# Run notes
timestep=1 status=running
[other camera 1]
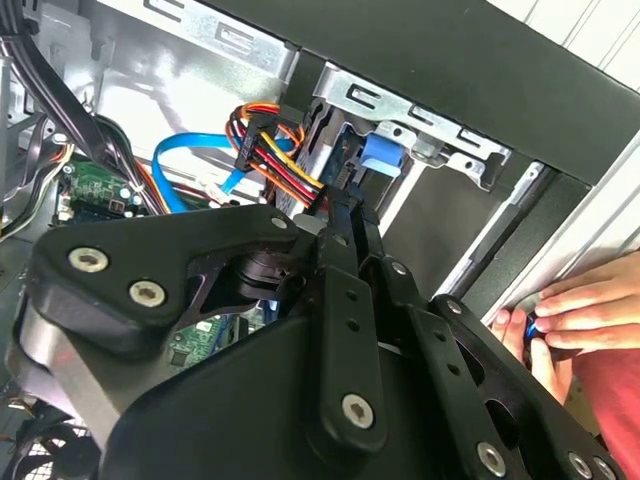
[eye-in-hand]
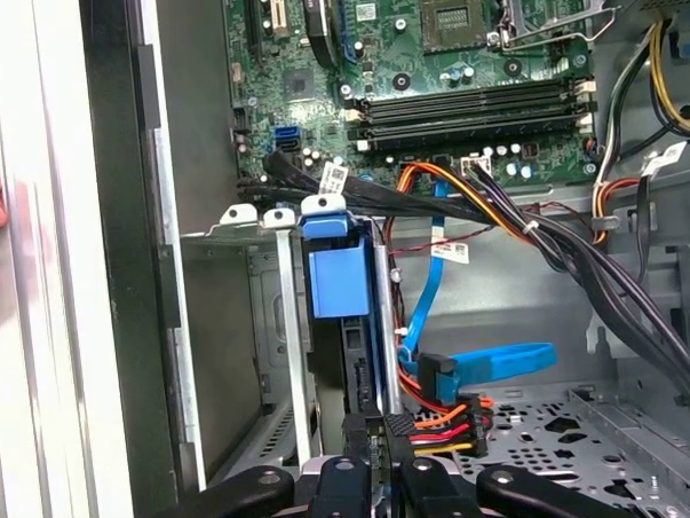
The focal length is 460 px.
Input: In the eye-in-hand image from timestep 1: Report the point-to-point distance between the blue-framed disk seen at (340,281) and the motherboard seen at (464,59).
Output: The distance is about 8.4 inches.
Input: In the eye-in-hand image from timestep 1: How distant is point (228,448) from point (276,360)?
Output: roughly 3.9 inches
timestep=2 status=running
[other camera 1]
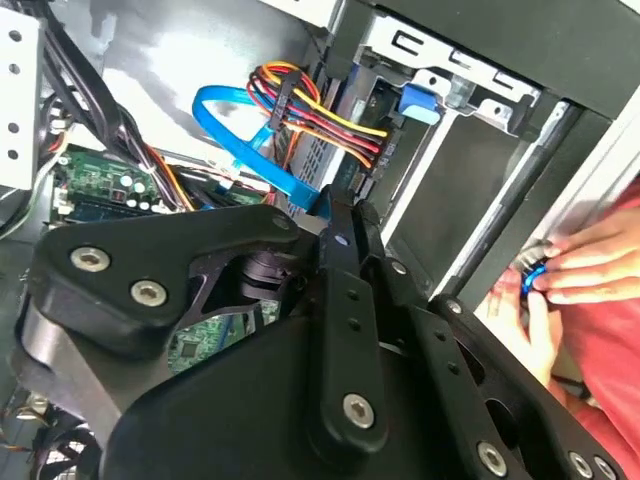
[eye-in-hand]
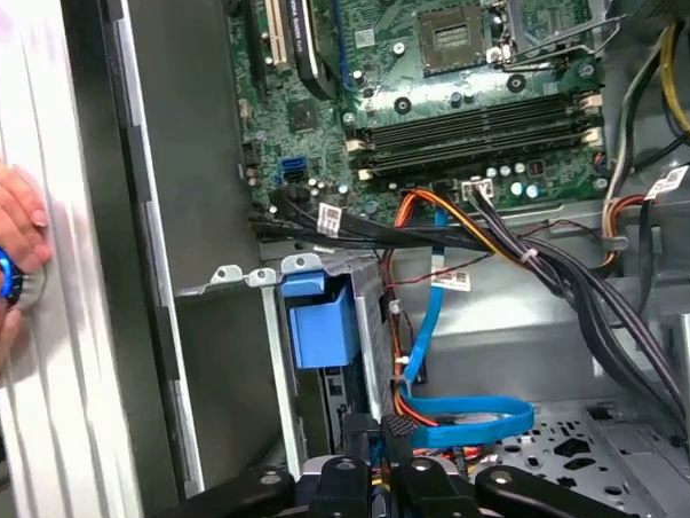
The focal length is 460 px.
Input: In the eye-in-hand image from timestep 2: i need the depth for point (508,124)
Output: That's 11.6 inches.
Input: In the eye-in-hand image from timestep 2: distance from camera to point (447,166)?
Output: It's 11.9 inches away.
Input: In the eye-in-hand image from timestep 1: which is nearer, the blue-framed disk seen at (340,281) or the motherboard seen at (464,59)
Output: That would be the blue-framed disk.
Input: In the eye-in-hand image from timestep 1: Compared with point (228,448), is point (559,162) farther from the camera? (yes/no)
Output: Yes
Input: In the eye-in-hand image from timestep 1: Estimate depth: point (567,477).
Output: Around 8.5 inches.
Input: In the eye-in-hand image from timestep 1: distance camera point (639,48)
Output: It's roughly 11.4 inches from the lens.
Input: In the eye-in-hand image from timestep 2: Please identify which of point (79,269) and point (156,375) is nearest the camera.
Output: Point (156,375) is the nearer one.
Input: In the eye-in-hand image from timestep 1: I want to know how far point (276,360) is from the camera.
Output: The camera is 13.3 inches from point (276,360).
